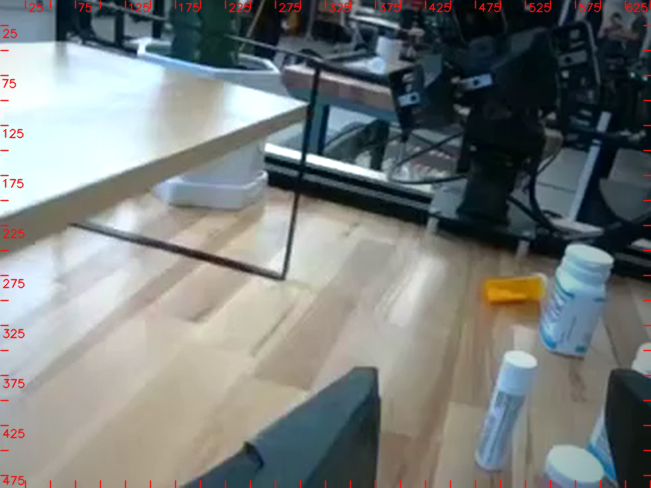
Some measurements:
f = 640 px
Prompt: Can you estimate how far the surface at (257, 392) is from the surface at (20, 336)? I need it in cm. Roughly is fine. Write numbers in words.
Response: Fifteen centimetres.

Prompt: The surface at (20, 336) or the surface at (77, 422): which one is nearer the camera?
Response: The surface at (77, 422).

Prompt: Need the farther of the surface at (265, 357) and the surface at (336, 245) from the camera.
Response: The surface at (336, 245).

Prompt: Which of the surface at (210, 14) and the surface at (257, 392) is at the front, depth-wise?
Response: The surface at (257, 392).

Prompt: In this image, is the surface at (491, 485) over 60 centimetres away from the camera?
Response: No.

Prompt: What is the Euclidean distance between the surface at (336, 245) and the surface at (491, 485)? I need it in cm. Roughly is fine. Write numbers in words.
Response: Thirty-four centimetres.

